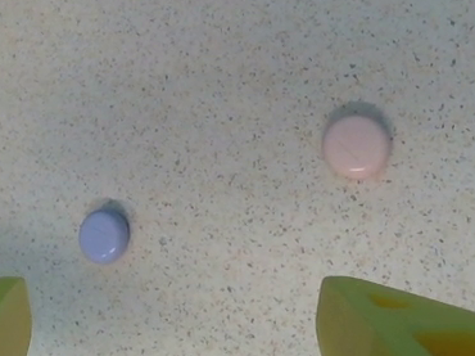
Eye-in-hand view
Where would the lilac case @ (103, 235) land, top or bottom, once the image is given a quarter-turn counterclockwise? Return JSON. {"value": "bottom"}
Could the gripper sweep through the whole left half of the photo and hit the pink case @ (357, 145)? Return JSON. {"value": "no"}
